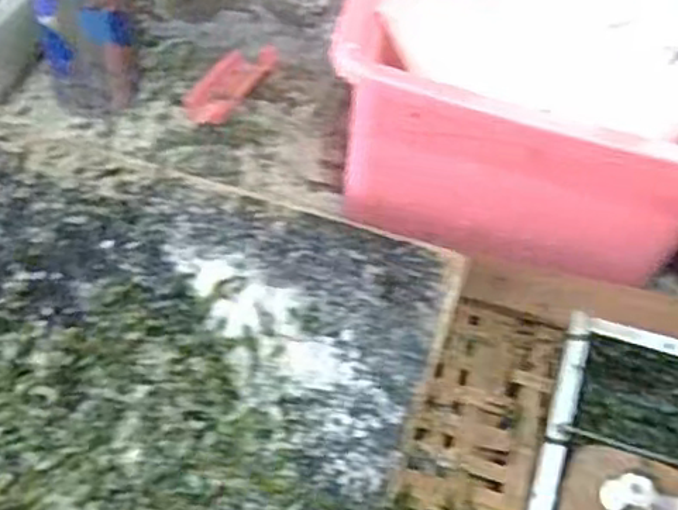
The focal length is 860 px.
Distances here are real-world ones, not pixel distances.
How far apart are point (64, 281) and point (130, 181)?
78 millimetres

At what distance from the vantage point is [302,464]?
45.6cm

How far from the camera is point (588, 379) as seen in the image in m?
0.482

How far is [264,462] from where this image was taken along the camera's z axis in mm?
455

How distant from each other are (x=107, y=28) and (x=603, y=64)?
1.138ft

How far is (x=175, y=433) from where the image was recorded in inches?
17.77

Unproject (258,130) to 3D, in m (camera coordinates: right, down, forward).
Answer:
(-0.064, -0.100, 0.687)

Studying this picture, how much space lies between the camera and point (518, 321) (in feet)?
1.717

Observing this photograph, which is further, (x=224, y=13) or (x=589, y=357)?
(x=224, y=13)

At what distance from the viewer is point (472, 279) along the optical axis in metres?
0.526

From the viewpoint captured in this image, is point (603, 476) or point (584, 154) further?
point (584, 154)

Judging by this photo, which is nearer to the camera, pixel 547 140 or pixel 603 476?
pixel 603 476

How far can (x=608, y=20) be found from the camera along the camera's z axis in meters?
0.516

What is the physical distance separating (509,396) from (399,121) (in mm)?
177

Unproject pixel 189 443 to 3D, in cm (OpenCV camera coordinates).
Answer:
(-7.9, 9.9, 45.2)

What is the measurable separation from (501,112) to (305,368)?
0.186 meters

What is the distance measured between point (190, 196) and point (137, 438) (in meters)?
0.163

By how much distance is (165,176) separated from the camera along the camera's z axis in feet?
1.802

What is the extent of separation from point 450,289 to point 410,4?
20.3 centimetres

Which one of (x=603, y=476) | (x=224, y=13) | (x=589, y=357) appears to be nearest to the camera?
(x=603, y=476)

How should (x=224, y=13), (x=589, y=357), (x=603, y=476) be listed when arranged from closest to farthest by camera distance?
1. (x=603, y=476)
2. (x=589, y=357)
3. (x=224, y=13)

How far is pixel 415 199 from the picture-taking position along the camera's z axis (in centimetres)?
56.4

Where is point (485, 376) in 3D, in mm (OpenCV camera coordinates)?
(87, 73, 510)
